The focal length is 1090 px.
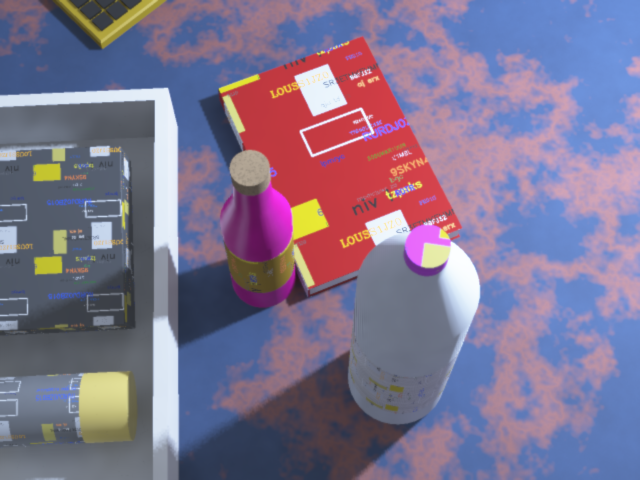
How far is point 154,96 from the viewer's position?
3.349ft

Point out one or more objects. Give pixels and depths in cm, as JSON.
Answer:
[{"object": "bottle", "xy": [258, 233], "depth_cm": 87.6}]

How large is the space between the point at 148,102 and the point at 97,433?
310mm

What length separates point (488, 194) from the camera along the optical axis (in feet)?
3.495

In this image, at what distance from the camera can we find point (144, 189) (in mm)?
1063

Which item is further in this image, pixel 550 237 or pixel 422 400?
pixel 550 237

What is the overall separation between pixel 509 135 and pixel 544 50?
0.108m

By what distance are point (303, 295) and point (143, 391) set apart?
0.171 metres

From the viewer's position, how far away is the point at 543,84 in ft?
3.652

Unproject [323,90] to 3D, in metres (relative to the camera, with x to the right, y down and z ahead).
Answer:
(0.003, -0.148, 1.085)

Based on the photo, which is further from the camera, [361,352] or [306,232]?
[306,232]

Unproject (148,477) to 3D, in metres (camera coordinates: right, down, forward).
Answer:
(-0.150, 0.208, 0.955)

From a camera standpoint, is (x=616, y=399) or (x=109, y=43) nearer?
(x=616, y=399)

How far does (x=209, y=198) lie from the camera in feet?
3.487

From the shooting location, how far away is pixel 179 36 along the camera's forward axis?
1.135 metres

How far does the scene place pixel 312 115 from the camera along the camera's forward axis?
3.523ft

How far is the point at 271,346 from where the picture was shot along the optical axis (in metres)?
1.005

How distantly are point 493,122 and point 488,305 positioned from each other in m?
0.195
